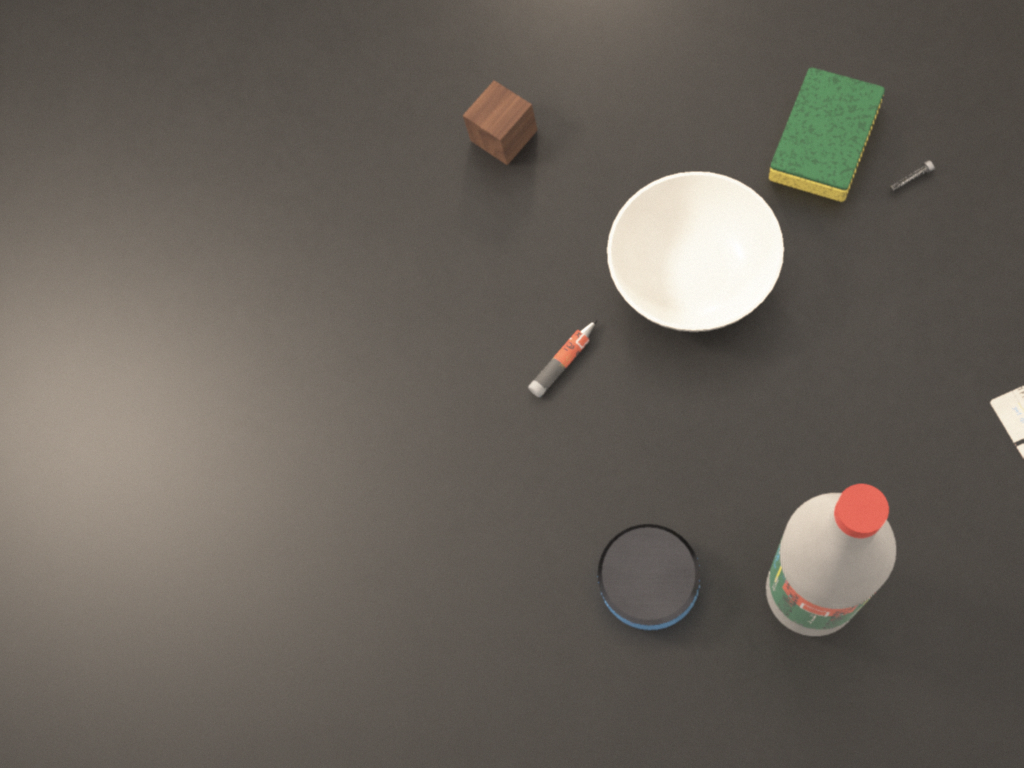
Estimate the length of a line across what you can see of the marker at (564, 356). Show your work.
Real span: about 9.0 cm
Opposite edges: (533, 393), (596, 320)
Apparent span = sqrt((596 - 533)^2 + (393 - 320)^2) = 96 px
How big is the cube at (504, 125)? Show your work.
Real span: about 6.3 cm
Opposite edges: (476, 101), (525, 143)
Apparent span = sqrt((525 - 476)^2 + (143 - 101)^2) = 65 px
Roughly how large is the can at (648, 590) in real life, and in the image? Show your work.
Real span: about 8.7 cm
Opposite edges: (648, 524), (648, 629)
Apparent span = 629 - 524 = 105 px
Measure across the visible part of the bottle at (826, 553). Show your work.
Real span: about 7.4 cm
Opposite edges: (790, 520), (872, 595)
Apparent span = sqrt((872 - 790)^2 + (595 - 520)^2) = 111 px
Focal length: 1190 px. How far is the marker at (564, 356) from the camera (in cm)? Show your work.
Distance = focal length * real span / apparent span = 1190 * 9.0 / 96 = 111.6 cm
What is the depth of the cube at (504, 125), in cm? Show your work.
Distance = focal length * real span / apparent span = 1190 * 6.3 / 65 = 115.3 cm
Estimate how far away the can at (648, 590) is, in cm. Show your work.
Distance = focal length * real span / apparent span = 1190 * 8.7 / 105 = 98.6 cm
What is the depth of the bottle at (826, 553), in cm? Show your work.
Distance = focal length * real span / apparent span = 1190 * 7.4 / 111 = 79.3 cm
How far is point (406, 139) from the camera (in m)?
1.20
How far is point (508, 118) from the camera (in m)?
1.14
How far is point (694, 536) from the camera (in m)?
1.03
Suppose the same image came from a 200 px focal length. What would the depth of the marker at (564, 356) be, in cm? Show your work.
Distance = focal length * real span / apparent span = 200 * 9.0 / 96 = 18.8 cm
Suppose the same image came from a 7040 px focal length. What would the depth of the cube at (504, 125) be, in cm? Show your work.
Distance = focal length * real span / apparent span = 7040 * 6.3 / 65 = 682.3 cm
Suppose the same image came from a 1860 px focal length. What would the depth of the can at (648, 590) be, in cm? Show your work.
Distance = focal length * real span / apparent span = 1860 * 8.7 / 105 = 154.1 cm
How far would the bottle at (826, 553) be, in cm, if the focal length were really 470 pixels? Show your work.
Distance = focal length * real span / apparent span = 470 * 7.4 / 111 = 31.3 cm
